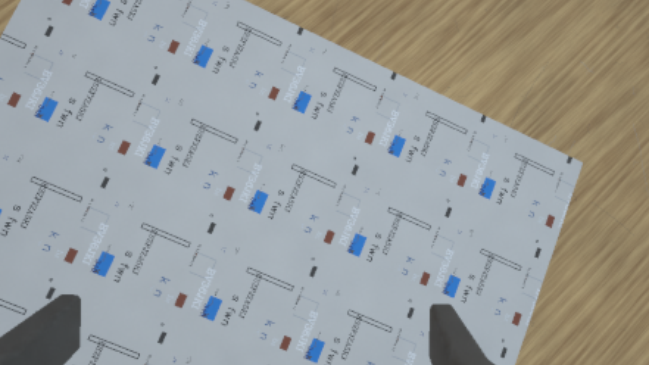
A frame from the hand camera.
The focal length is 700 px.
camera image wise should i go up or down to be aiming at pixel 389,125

Up

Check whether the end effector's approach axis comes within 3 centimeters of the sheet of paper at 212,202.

Nope

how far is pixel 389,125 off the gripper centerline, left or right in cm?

Right 4.4 centimeters

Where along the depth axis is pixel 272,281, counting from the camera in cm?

About 34.1 centimeters

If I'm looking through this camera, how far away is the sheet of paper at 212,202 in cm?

About 34.0 centimeters

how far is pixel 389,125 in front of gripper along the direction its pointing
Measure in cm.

About 21.7 centimeters

